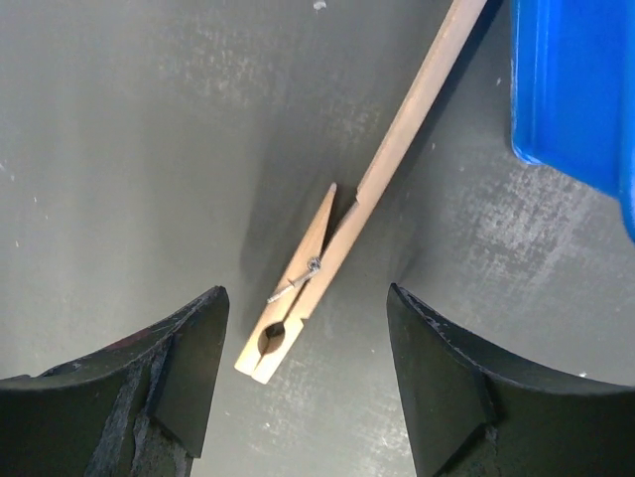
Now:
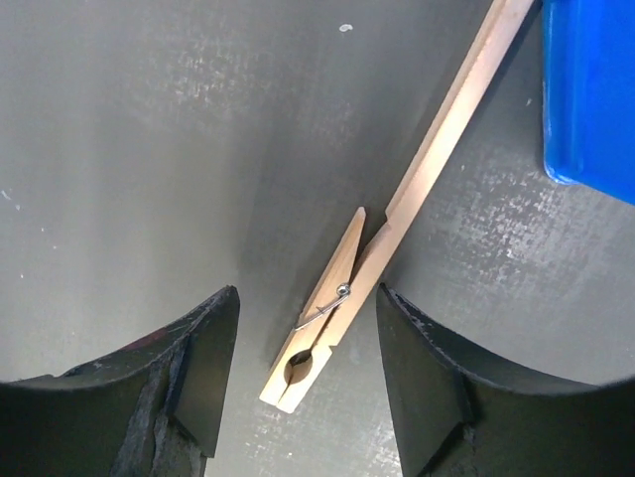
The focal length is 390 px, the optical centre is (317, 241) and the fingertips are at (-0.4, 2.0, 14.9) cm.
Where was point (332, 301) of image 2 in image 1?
[302, 274]
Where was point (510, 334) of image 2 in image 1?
[480, 315]
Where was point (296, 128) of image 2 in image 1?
[272, 104]
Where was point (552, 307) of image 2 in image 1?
[521, 288]
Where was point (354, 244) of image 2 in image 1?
[324, 219]
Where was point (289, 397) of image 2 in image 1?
[263, 367]
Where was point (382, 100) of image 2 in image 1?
[355, 78]
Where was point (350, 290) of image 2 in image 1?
[320, 264]
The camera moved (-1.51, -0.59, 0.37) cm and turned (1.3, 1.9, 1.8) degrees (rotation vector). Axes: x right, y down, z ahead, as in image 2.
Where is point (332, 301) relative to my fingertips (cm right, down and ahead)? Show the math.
In image 1: (302, 274)
Lens distortion: small
Corrected for the turn = (302, 274) rotated by (-1.3, -1.9, -1.8) degrees = (290, 284)
Parallax in x = 290 − 332 = -42 px
Pixels from centre = 290 − 317 = -27 px
Depth = (focal length × move right − pixels from centre × move ahead) / parallax = (390 × (-1.51) − (-27) × 0.37) / (-42) = (-588.9 − (-9.99)) / (-42) = -578.91 / (-42) = 13.8 cm
Right of the camera = (x − centre x) × depth / focal length = (332 − 317) × 13.8 / 390 = 0.5 cm
Down from the camera = (y − centre y) × depth / focal length = (301 − 241) × 13.8 / 390 = 2.1 cm
Offset = (right, down, depth) − fingertips = (0.5, 2.1, 13.8) − (-0.4, 2.0, 14.9) = (0.9, 0.1, -1.1) cm
Between the fingers? yes
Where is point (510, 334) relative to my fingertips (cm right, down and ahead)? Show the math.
In image 1: (480, 315)
Lens distortion: small
Corrected for the turn = (480, 315) rotated by (-1.3, -1.9, -1.8) degrees = (468, 318)
Parallax in x = 468 − 510 = -42 px
Pixels from centre = 468 − 317 = 151 px
Depth = (focal length × move right − pixels from centre × move ahead) / parallax = (390 × (-1.51) − 151 × 0.37) / (-42) = (-588.9 − 55.87) / (-42) = -644.77 / (-42) = 15.4 cm
Right of the camera = (x − centre x) × depth / focal length = (510 − 317) × 15.4 / 390 = 7.6 cm
Down from the camera = (y − centre y) × depth / focal length = (334 − 241) × 15.4 / 390 = 3.7 cm
Offset = (right, down, depth) − fingertips = (7.6, 3.7, 15.4) − (-0.4, 2.0, 14.9) = (8.0, 1.7, 0.5) cm
Between the fingers? no
